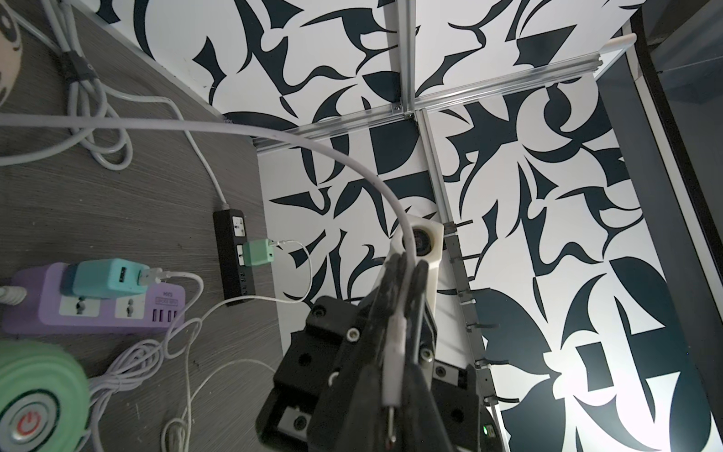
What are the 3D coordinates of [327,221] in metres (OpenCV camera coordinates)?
(-0.085, -0.013, 0.832)

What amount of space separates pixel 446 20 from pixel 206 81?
48.3 centimetres

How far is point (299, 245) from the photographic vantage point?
0.83 m

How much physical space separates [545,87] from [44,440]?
1020 millimetres

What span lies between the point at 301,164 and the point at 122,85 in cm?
46.0

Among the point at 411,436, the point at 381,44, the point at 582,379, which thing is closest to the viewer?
the point at 411,436

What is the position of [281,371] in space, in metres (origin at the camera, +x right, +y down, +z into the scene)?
(-0.038, 0.067, 0.158)

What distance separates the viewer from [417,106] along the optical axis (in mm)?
806

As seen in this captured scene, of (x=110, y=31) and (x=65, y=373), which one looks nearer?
(x=65, y=373)

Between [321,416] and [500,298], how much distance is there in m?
0.74

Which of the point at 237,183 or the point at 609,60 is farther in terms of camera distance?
the point at 609,60

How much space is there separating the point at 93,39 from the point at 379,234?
0.61 metres

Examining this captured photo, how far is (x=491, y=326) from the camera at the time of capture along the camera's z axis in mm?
727

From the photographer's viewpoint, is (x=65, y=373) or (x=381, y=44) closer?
(x=65, y=373)

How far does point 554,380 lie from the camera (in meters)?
0.71

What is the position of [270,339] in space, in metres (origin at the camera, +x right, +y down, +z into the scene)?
(-0.201, 0.239, 0.724)

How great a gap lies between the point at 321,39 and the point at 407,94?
260 millimetres

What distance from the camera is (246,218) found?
2.339 feet

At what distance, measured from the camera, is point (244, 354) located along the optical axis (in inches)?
23.98

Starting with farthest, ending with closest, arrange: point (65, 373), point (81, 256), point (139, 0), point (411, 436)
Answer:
1. point (139, 0)
2. point (81, 256)
3. point (65, 373)
4. point (411, 436)

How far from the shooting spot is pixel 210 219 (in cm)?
57.6

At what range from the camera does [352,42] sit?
588mm

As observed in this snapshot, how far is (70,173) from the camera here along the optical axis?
34.3 cm
